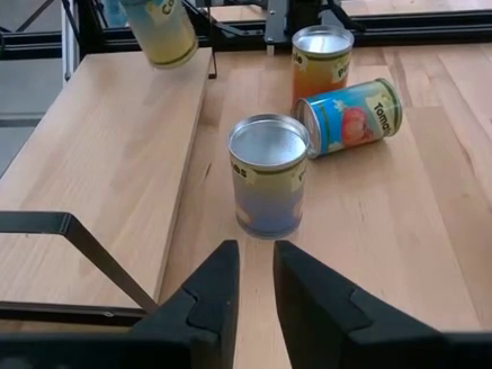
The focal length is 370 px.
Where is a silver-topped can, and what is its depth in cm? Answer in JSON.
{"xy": [268, 179], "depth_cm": 29.4}
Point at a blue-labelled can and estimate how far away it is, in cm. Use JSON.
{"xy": [350, 115], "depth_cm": 38.0}
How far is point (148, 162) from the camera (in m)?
0.378
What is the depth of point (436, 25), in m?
0.583
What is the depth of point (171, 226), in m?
0.324
